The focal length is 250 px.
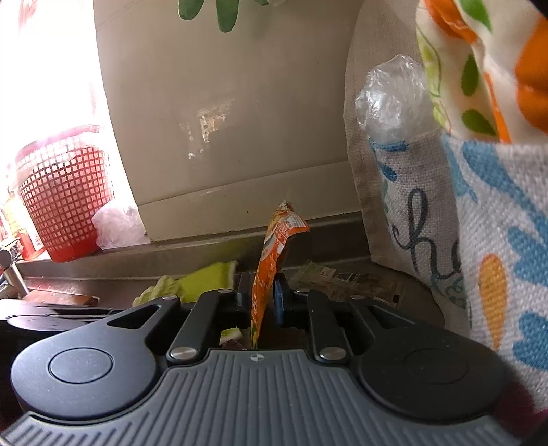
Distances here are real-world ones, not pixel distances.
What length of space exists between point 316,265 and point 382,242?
0.08m

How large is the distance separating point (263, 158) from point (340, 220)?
0.11 metres

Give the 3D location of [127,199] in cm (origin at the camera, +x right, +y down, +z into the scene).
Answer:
(-21.0, -3.8, 34.9)

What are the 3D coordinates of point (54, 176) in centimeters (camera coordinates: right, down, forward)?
(-32.5, -7.2, 28.5)

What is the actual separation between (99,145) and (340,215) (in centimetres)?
39.1

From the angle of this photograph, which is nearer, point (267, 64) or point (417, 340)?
point (417, 340)

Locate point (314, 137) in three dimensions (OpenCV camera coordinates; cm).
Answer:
(5.4, -9.2, 25.4)

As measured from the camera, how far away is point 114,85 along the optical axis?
25.7 cm

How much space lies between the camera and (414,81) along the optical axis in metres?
0.08

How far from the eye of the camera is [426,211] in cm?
10.5

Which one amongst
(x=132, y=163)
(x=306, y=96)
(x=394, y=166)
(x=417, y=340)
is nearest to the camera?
(x=417, y=340)

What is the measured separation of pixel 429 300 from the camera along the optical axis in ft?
0.60

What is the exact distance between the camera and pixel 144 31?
8.71 inches

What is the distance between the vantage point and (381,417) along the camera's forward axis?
0.04m

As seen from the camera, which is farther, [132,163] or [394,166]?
[132,163]

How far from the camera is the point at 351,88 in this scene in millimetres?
181

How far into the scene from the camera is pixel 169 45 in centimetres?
22.8

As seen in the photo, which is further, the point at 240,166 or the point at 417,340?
the point at 240,166

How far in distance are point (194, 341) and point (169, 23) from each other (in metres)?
0.32

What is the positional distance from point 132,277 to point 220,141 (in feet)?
0.82

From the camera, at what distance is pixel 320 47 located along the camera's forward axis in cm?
20.7

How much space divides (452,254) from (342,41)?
0.22 m

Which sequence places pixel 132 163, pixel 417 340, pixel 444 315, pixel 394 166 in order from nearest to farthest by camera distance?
pixel 417 340 → pixel 394 166 → pixel 444 315 → pixel 132 163
